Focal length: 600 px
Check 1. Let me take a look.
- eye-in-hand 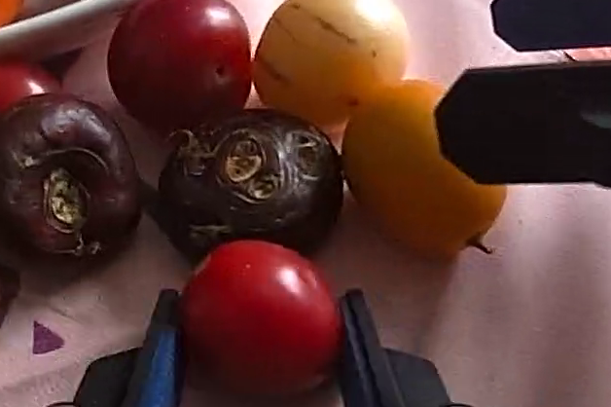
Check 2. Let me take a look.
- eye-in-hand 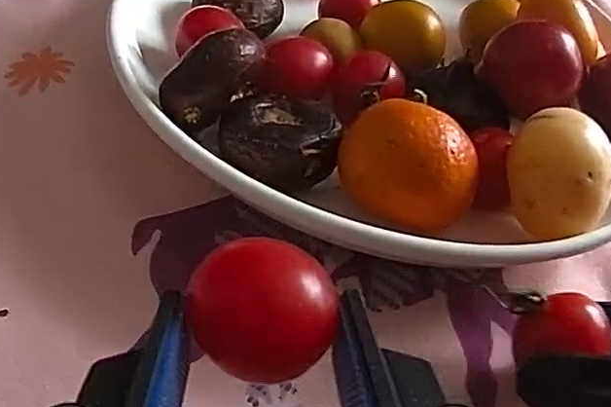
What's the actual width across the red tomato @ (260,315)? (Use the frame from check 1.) Around 2.9 centimeters.
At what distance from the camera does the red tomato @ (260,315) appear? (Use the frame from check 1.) Around 10.4 centimeters.
